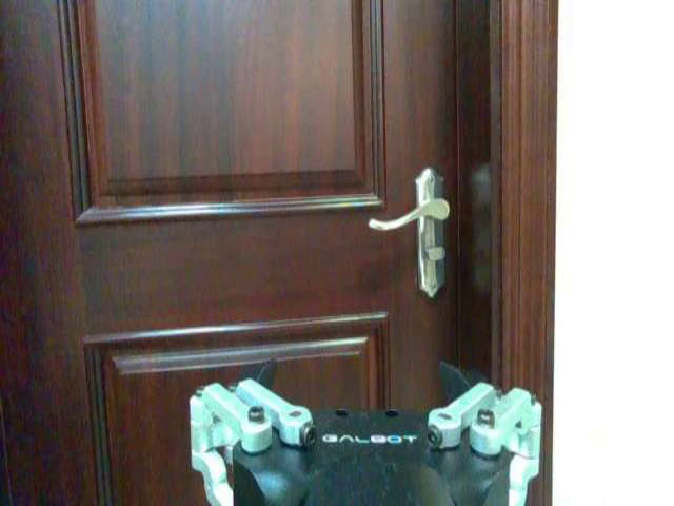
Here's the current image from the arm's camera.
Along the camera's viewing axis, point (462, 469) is 11.4 cm out.
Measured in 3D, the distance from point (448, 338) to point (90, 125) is 58.9 cm.
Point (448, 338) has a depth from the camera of 55.4 cm.
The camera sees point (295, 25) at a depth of 50.7 cm.
